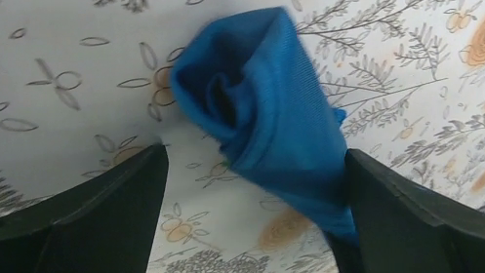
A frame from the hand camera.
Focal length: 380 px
2.8 inches of clearance, enough for the blue cloth at pixel (x=244, y=80)?
(1) Yes
(2) No
(1) Yes

